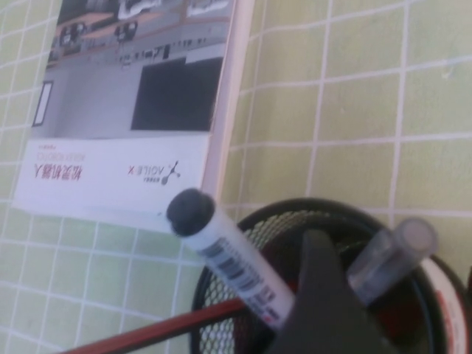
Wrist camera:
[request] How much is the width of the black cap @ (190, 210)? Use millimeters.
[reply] 15
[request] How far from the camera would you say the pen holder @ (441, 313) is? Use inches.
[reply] 5.3
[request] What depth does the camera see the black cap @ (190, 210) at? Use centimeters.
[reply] 13.4
